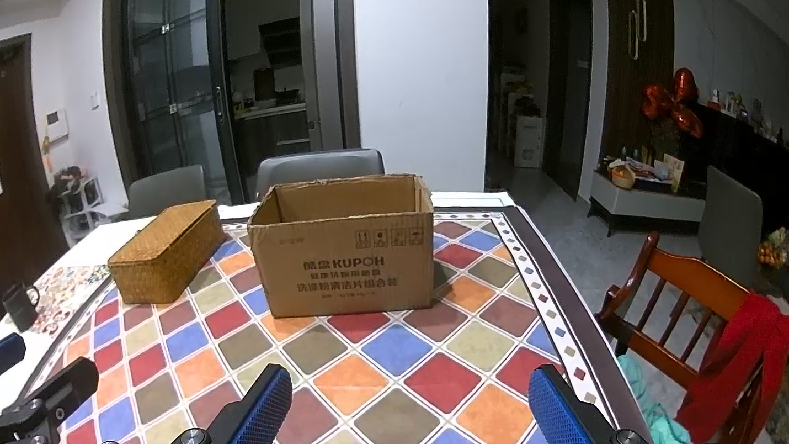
For the cardboard box at column 332, row 246, the width is 225 millimetres.
Looking through the camera, the cardboard box at column 332, row 246 is about 403 millimetres away.
